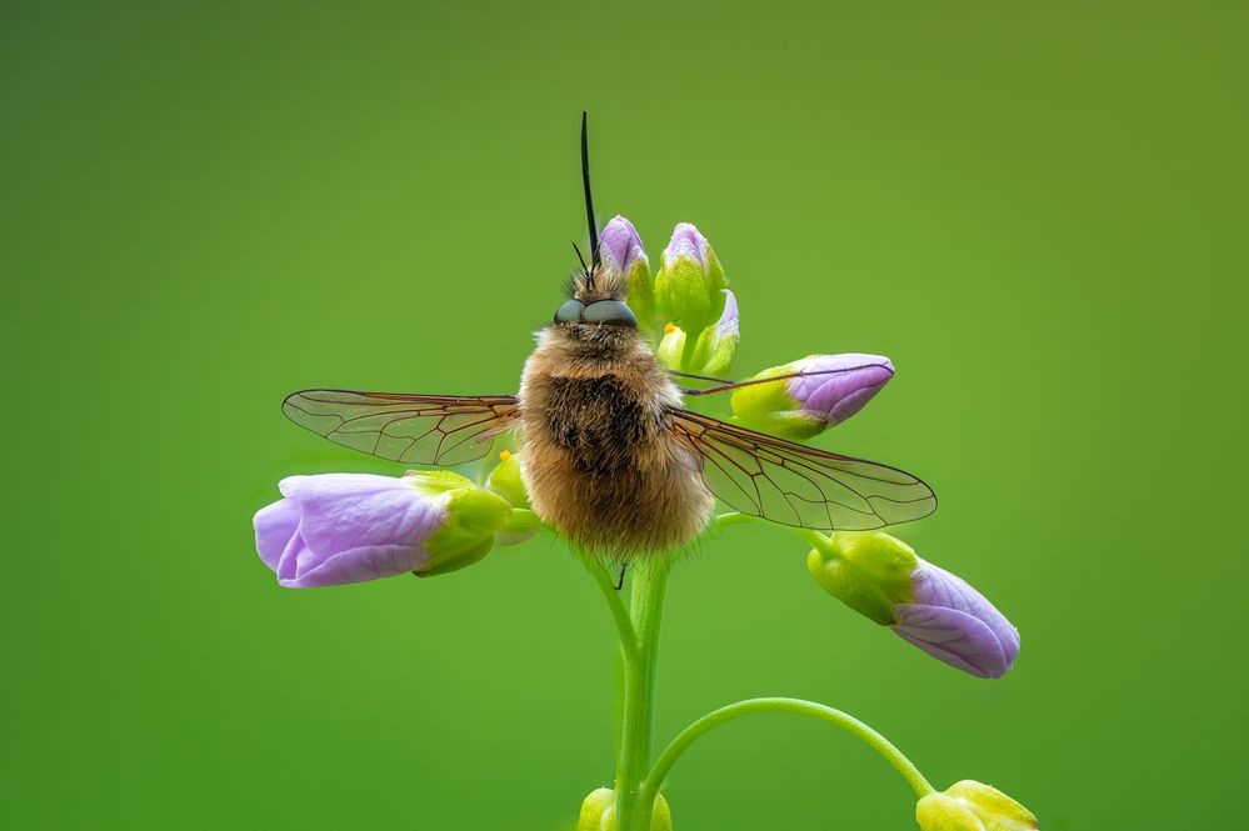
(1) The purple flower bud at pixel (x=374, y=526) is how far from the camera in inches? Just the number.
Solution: 2.8
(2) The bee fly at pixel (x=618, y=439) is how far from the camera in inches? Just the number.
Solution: 2.7
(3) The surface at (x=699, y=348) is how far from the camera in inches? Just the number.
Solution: 3.3
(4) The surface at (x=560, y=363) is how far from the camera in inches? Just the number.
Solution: 2.8
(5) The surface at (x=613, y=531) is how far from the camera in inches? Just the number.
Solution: 2.7
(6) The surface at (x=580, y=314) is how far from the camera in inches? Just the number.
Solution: 2.9
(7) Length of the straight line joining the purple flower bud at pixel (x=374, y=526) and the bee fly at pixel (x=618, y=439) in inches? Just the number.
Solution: 0.4
